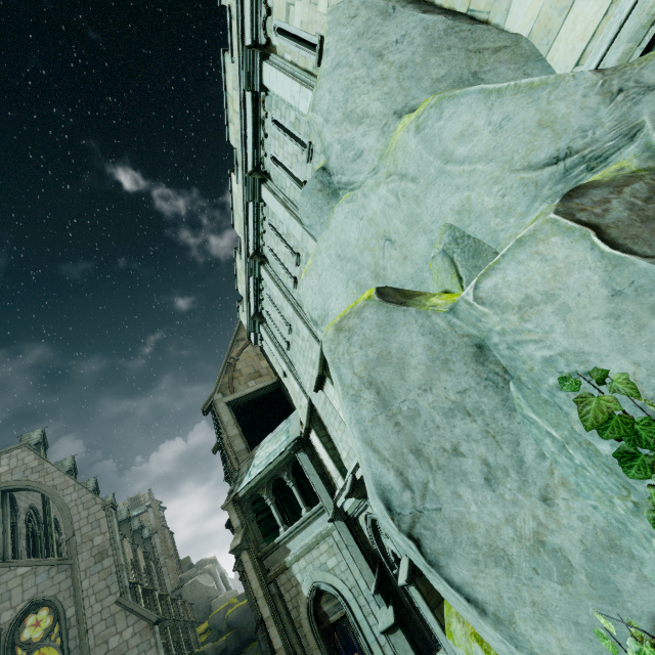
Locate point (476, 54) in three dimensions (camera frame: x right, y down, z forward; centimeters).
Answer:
(167, -307, 368)

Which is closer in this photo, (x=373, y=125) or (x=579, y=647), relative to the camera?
(x=579, y=647)

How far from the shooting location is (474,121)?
3.00 meters

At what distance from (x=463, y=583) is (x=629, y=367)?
185 centimetres

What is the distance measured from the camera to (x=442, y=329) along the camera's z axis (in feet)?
8.66

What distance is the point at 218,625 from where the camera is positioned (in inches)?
1706

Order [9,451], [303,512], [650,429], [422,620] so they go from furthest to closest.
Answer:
[9,451] > [303,512] > [422,620] > [650,429]

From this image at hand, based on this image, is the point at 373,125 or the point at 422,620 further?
the point at 422,620

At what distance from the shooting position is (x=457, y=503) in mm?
2418

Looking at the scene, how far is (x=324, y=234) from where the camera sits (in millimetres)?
5262

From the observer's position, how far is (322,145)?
5.18 meters

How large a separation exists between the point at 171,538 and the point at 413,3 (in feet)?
246

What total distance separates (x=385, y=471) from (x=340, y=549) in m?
11.8

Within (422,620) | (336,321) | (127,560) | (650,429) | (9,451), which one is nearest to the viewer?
(650,429)

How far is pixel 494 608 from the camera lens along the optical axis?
2.22 meters

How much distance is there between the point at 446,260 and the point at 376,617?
43.0ft

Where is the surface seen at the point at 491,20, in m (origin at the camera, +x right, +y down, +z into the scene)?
(1.87, -3.50, 3.74)

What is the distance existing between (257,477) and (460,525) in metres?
14.0

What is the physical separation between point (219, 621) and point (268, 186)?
5629 cm

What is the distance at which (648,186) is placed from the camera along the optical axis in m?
1.86

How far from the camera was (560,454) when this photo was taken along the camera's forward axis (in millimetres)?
2088

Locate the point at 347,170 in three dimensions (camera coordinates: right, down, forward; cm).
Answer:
(28, -221, 461)

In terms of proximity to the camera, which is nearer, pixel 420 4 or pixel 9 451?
pixel 420 4
